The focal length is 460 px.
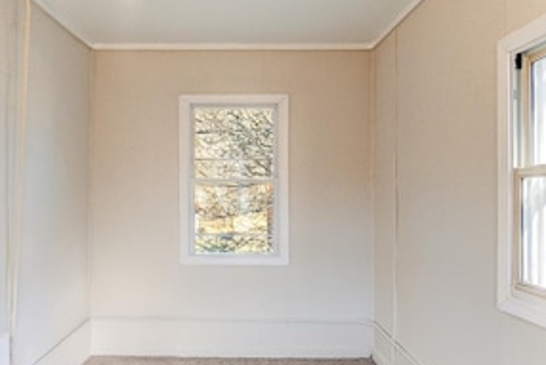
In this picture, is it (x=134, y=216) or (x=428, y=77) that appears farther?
(x=134, y=216)

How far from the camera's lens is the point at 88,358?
3437mm

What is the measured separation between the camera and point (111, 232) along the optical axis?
11.8 feet

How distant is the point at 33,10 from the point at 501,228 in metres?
2.66

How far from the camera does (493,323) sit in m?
2.11

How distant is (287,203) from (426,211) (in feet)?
3.97

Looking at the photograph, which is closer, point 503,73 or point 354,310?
point 503,73

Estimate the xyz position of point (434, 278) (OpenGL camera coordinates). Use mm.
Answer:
(869, -535, -2696)

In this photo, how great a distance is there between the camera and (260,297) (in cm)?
370

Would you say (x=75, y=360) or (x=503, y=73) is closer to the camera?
(x=503, y=73)

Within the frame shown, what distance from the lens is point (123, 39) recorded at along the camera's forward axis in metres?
3.45

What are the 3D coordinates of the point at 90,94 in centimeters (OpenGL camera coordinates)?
(-146, 69, -352)

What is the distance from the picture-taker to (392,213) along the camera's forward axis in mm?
3337

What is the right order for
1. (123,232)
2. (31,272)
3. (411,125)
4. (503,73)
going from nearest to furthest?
(503,73)
(31,272)
(411,125)
(123,232)

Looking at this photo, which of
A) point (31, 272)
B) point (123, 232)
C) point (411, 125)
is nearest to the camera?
point (31, 272)

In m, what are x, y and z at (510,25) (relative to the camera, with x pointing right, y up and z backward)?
(0.93, 0.63, -1.99)

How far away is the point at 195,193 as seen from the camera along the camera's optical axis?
149 inches

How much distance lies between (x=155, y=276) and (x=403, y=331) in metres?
1.87

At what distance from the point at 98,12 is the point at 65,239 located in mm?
1527

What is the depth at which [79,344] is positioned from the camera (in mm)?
3281

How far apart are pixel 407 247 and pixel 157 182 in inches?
75.4

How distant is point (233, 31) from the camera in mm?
3357

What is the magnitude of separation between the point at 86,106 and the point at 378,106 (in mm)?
2234
